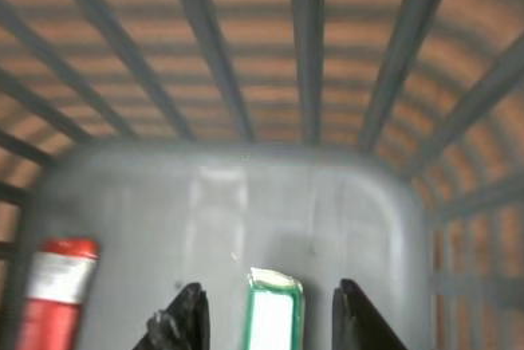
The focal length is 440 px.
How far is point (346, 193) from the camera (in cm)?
24.2
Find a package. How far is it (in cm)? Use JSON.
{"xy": [64, 262], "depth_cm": 24.8}
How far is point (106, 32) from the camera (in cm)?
15.2
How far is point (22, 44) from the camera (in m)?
0.162
